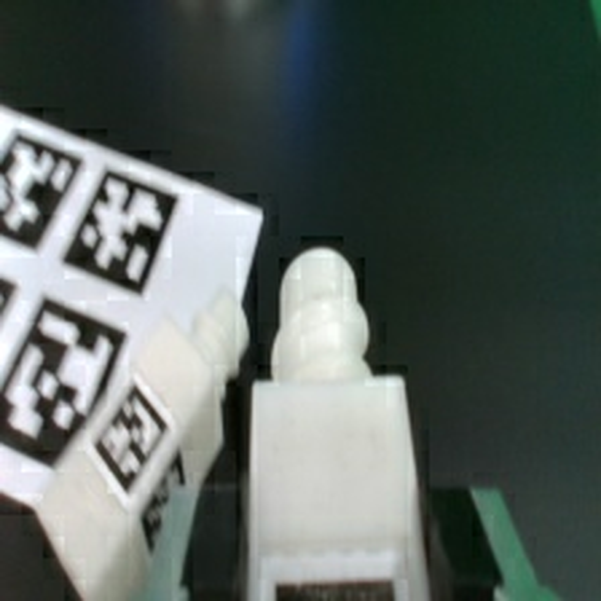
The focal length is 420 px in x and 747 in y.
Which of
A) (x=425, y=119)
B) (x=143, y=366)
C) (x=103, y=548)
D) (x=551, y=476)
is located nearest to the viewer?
(x=103, y=548)

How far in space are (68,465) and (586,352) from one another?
26.0cm

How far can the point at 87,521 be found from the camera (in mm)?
147

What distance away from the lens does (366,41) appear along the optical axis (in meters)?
0.355

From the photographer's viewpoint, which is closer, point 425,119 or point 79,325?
point 79,325

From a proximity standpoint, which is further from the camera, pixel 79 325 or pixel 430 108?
pixel 430 108

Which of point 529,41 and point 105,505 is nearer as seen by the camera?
point 105,505

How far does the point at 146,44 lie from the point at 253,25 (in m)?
0.084

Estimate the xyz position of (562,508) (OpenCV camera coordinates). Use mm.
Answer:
(121, 56, 200)

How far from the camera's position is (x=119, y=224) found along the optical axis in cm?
24.6

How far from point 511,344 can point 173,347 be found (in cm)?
18.1

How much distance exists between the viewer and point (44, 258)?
0.756 ft

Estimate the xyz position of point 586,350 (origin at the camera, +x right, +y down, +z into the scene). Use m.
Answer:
(0.160, 0.017, 0.241)

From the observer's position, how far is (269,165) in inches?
11.04

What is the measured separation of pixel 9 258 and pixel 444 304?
9.46 inches

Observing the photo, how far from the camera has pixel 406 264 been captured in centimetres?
25.5

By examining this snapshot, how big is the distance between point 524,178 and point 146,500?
0.893ft

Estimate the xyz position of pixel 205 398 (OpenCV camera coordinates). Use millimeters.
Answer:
(-41, 24, 173)

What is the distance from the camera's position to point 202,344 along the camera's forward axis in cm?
18.7

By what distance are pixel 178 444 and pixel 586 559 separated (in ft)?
0.595

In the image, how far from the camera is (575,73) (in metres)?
0.367

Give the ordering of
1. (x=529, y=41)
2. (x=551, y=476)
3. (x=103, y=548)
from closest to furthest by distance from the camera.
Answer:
(x=103, y=548) → (x=551, y=476) → (x=529, y=41)

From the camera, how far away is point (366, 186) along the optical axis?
11.05 inches
